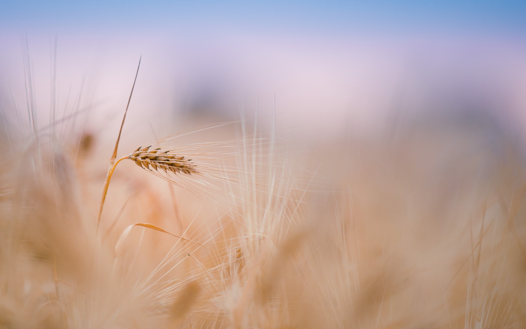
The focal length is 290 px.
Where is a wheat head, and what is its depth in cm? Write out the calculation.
Pixel: (162, 161)
Edges: (130, 154), (196, 168)
Size in pixels = sqrt((196 - 130)^2 + (168 - 154)^2) = 67 px
Actual size ≈ 6.2 cm
Depth = focal length * actual size / size in pixels = 290 * 6.2 / 67 = 26.8 cm
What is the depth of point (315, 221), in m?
0.314
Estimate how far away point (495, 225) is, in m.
0.345
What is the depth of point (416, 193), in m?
0.365
